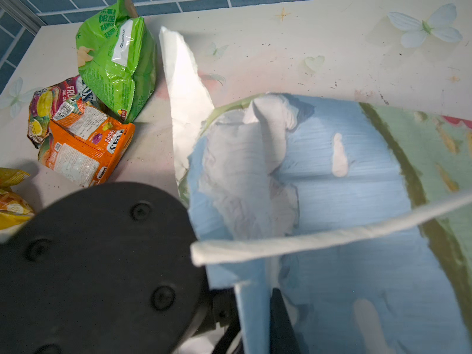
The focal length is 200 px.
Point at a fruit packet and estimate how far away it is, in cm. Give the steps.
Location: (87, 140)
Edge pixels: (49, 121), (118, 161)
Size in pixels = √((118 - 49)² + (161 - 121)²) = 80 px
Real size ≈ 13.3 cm
Depth = focal length × real size / size in pixels = 200 × 13.3 / 80 = 33.2 cm
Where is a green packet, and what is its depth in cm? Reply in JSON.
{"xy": [117, 47], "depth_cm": 30.2}
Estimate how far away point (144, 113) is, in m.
0.38
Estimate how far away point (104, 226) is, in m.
0.07
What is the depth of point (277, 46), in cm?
37.5
